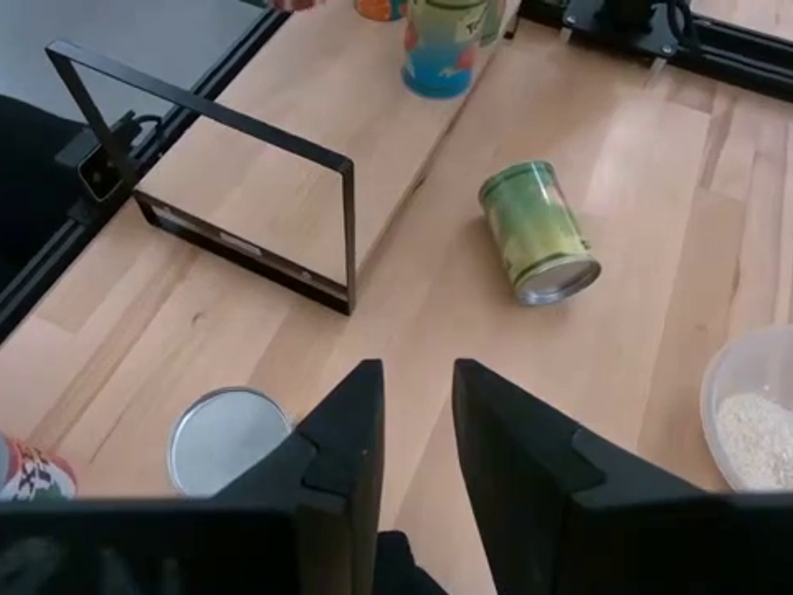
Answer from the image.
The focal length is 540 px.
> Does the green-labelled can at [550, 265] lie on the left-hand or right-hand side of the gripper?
Going by the photo, right.
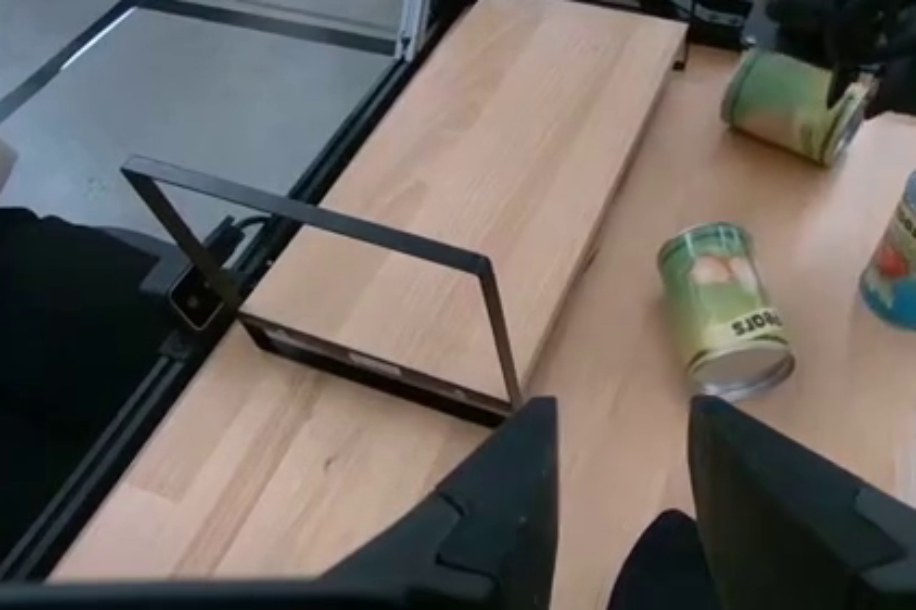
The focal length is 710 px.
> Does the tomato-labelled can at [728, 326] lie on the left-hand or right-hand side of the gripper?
Going by the photo, right.
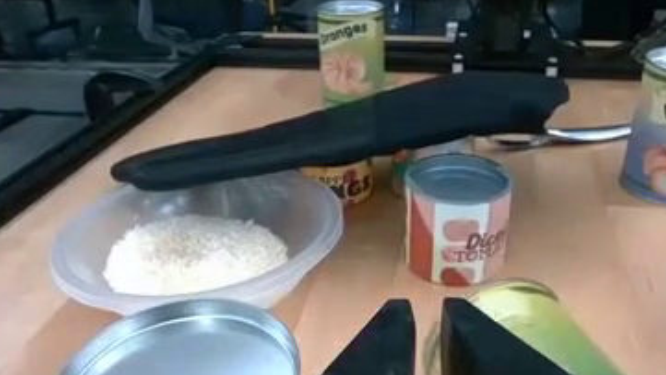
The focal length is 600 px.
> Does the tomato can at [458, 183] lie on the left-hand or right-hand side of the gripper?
Going by the photo, right.
